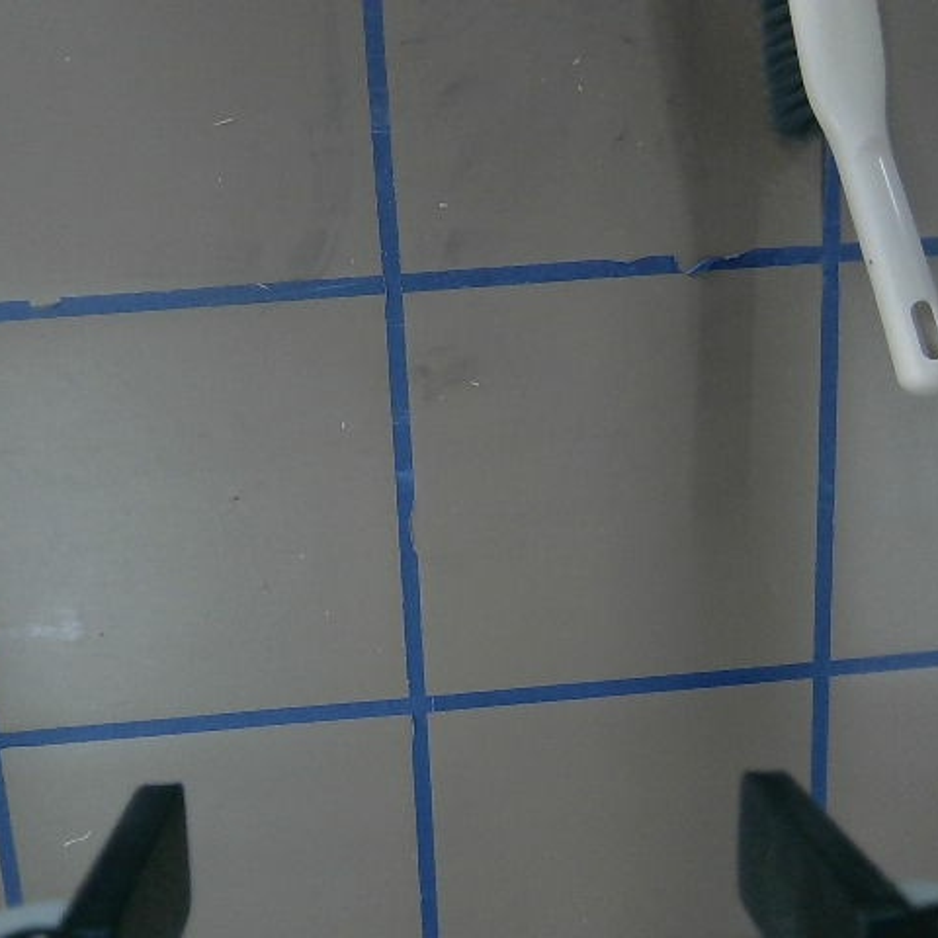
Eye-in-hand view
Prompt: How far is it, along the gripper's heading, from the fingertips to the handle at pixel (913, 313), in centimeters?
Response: 26.8 centimeters in the pointing direction.

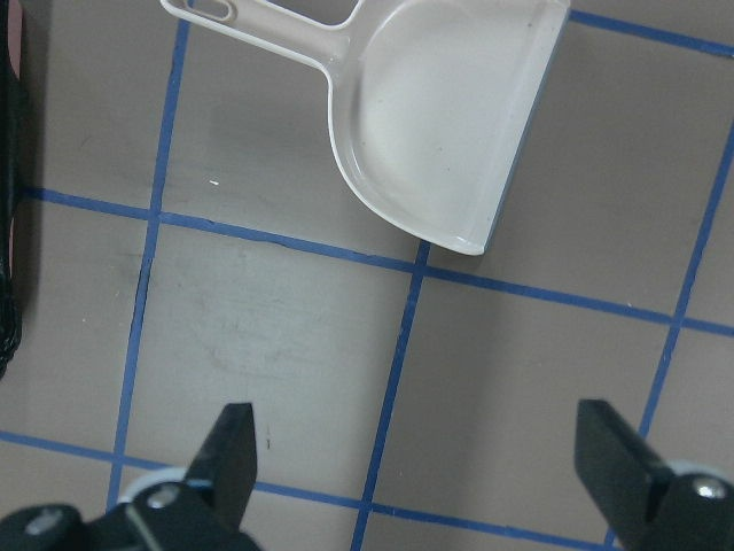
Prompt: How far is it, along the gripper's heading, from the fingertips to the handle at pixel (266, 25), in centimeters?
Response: 33.0 centimeters in the pointing direction.

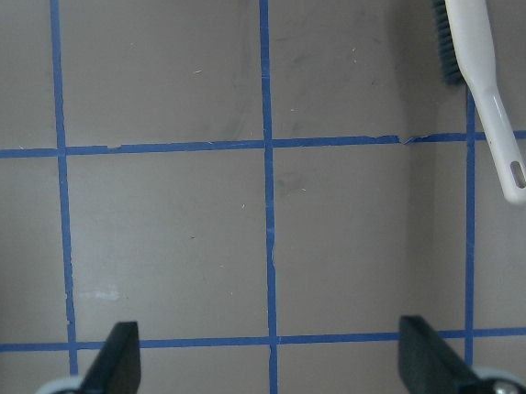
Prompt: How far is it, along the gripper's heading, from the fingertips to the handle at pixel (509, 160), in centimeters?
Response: 26.5 centimeters in the pointing direction.

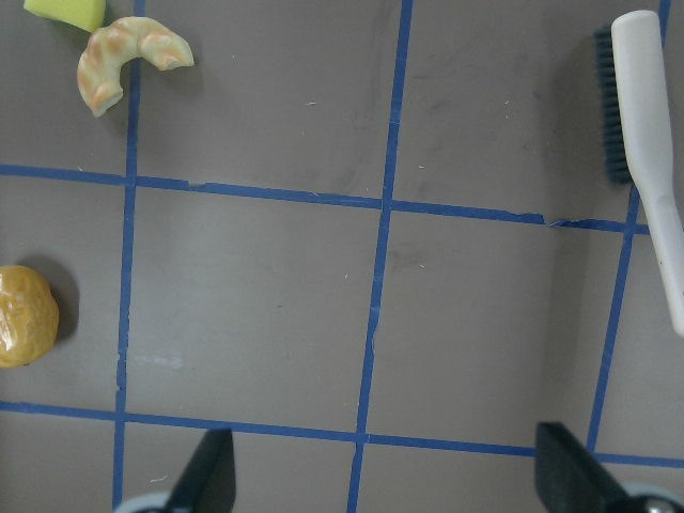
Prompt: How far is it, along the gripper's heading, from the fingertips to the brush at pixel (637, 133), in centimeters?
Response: 27.7 centimeters in the pointing direction.

